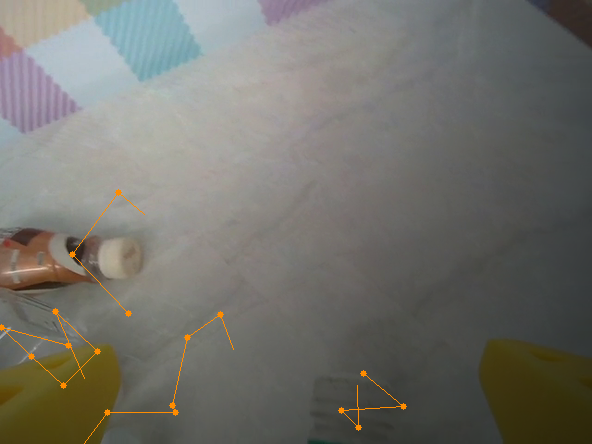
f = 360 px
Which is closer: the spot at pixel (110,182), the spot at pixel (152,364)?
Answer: spot at pixel (152,364)
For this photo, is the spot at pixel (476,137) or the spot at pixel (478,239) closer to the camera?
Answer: spot at pixel (478,239)
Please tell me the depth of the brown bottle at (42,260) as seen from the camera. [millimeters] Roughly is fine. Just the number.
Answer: 272
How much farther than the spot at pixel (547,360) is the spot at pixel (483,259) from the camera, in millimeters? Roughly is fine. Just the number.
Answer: 148
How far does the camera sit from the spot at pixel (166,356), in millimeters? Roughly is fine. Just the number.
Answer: 251
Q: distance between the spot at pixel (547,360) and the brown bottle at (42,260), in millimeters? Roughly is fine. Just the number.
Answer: 312
